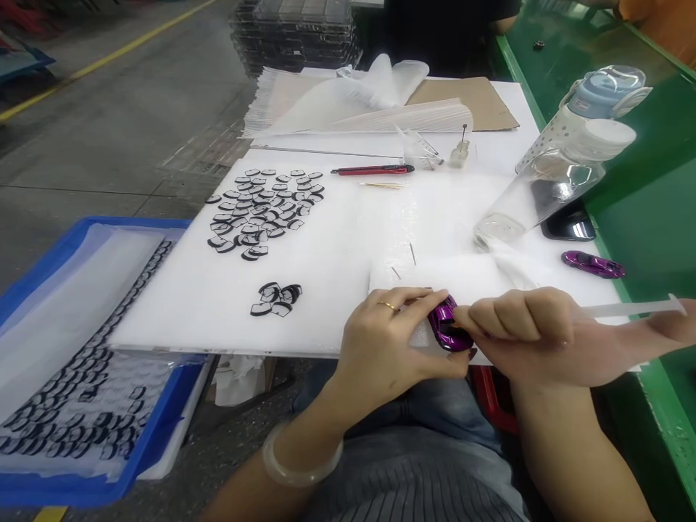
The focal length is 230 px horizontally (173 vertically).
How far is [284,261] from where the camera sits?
1.044 ft

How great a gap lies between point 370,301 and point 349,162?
0.347 metres

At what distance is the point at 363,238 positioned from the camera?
32.2 centimetres

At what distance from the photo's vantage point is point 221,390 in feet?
2.453

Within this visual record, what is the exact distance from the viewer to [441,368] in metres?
0.162

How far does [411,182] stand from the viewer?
1.208 feet

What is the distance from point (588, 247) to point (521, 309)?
295 mm

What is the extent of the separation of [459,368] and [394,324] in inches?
2.53

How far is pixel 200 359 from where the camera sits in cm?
38.9

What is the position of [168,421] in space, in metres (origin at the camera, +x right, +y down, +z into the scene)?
(-0.273, 0.335, 0.429)

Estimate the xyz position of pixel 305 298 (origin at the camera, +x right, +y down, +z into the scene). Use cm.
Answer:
(-4.7, 5.9, 28.6)

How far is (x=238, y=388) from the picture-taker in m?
0.748

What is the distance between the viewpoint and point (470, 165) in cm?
38.0

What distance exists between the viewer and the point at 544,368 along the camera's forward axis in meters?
0.129

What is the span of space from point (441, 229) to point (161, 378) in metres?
0.614

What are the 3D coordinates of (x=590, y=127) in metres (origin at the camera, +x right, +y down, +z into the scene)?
(0.180, -0.133, 0.139)
